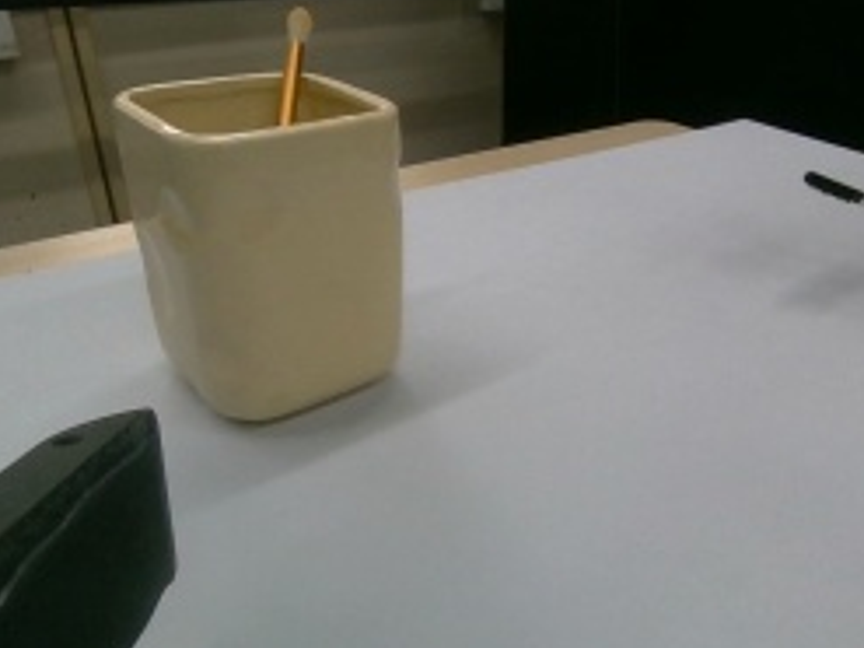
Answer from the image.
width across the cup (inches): 3.7
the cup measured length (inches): 5.4
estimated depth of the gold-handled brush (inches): 11.8
